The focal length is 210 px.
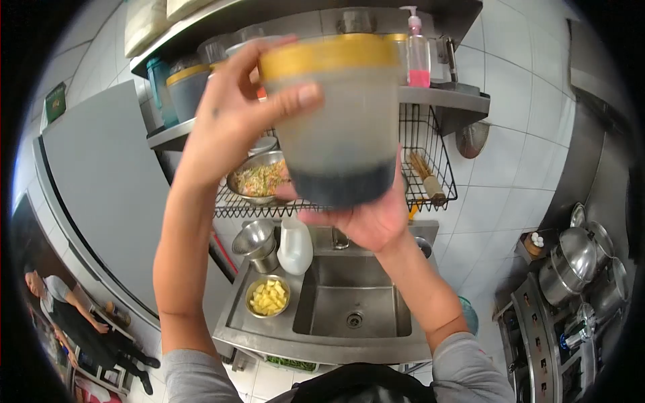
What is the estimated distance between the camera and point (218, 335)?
630 millimetres

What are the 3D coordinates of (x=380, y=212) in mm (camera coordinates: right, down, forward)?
(70, 0, 261)

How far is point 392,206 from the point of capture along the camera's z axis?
0.843 feet

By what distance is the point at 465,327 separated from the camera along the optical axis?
0.284 metres

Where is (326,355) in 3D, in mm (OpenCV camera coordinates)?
(-1, 506, 600)

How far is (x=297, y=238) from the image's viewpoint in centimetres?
82.6

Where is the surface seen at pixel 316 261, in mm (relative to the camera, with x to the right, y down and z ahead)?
(-54, 259, 1069)

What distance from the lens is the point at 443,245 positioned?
0.973m

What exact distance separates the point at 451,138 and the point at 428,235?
0.455m

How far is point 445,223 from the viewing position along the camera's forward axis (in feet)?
2.918

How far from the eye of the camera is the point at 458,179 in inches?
29.04

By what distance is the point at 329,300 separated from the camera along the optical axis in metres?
1.096

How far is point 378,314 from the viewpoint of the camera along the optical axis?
3.174 ft
